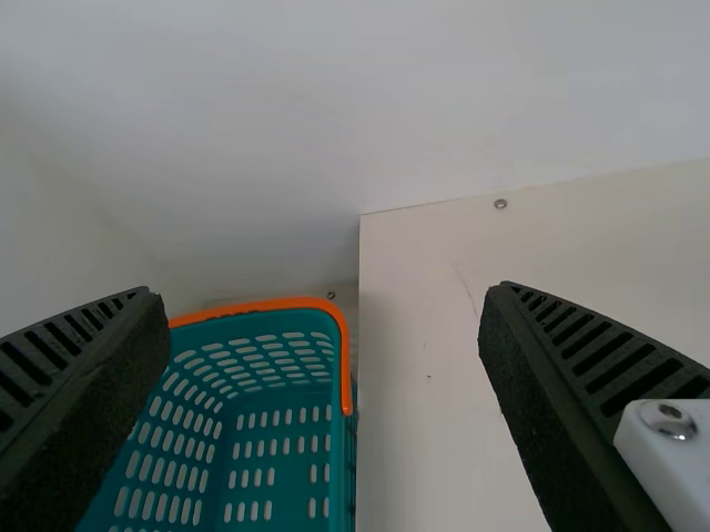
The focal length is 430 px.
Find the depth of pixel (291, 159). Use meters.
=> 0.498
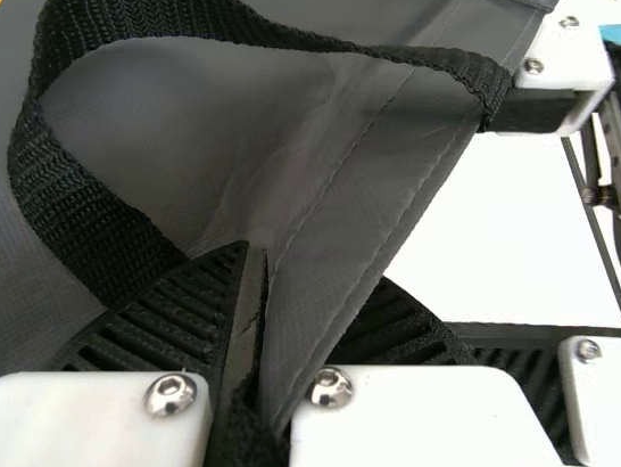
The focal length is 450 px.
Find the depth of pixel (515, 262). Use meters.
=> 0.432
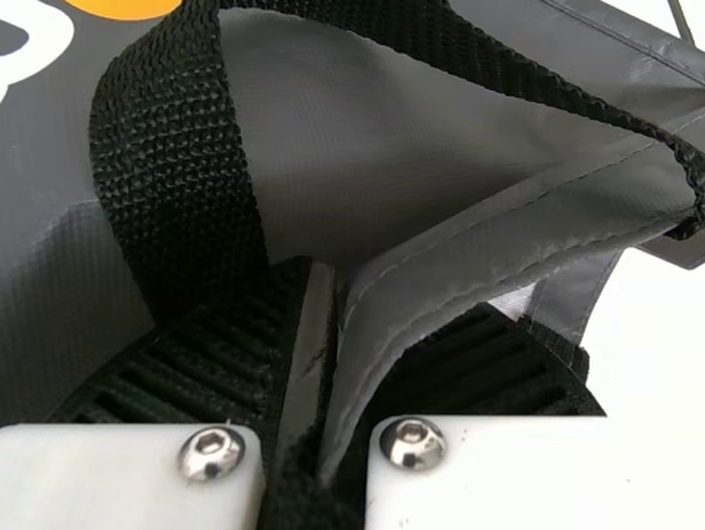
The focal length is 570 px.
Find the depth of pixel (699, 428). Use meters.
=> 0.412
